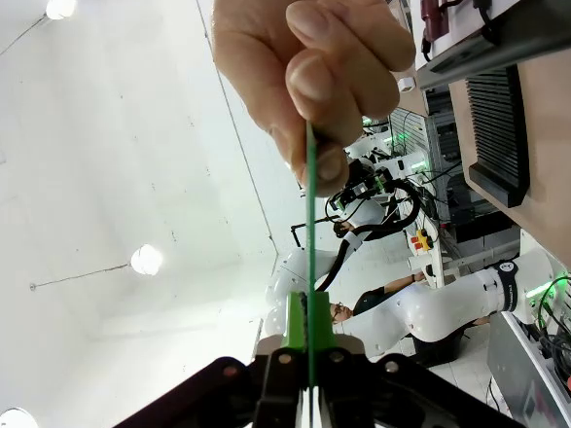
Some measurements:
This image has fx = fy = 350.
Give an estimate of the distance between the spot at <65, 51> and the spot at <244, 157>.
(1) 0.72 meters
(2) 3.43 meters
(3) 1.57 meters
2
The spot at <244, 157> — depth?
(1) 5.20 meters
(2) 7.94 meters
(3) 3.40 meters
1
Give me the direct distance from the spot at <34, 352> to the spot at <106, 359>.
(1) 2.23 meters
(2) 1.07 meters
2
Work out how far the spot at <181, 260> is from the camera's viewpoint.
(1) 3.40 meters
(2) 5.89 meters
2
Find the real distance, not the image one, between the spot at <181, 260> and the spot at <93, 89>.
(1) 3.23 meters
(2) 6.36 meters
1
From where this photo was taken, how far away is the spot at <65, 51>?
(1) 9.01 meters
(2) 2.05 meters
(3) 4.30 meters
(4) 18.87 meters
3
